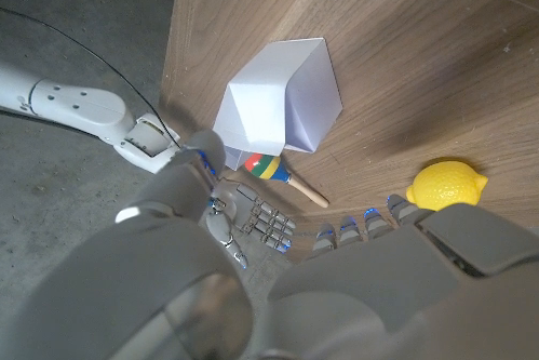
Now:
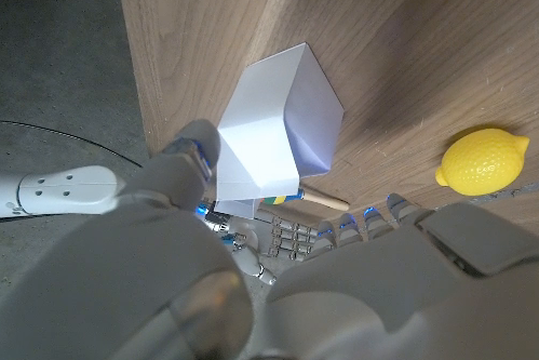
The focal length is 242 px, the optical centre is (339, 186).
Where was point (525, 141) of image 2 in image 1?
[484, 179]
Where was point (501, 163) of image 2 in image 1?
[459, 191]
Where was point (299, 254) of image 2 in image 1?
[271, 240]
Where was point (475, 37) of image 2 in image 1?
[458, 77]
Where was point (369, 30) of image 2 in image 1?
[377, 44]
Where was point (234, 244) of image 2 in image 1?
[213, 208]
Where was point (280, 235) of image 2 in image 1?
[258, 215]
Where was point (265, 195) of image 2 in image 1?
[252, 150]
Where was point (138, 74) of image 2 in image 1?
[175, 19]
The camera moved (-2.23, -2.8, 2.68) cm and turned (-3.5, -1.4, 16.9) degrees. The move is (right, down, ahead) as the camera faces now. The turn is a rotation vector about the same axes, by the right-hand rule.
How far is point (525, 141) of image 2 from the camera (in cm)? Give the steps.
In image 1: (484, 179)
Lens distortion: small
With the camera's turn undone = (484, 179) rotated by (3.5, 1.4, -16.9) degrees = (483, 120)
Shift in x = 483 − 525 = -42 px
Pixels from centre = 483 − 339 = 144 px
Depth = (focal length × move right − pixels from centre × move ahead) / shift = (242 × (-2.23) − 144 × 2.68) / (-42) = (-539.66 − 385.92) / (-42) = -925.58 / (-42) = 22.0 cm
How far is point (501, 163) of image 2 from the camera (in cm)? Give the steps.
In image 1: (459, 191)
Lens distortion: small
With the camera's turn undone = (459, 191) rotated by (3.5, 1.4, -16.9) degrees = (461, 140)
Shift in x = 461 − 501 = -40 px
Pixels from centre = 461 − 339 = 122 px
Depth = (focal length × move right − pixels from centre × move ahead) / shift = (242 × (-2.23) − 122 × 2.68) / (-40) = (-539.66 − 326.96) / (-40) = -866.62 / (-40) = 21.7 cm
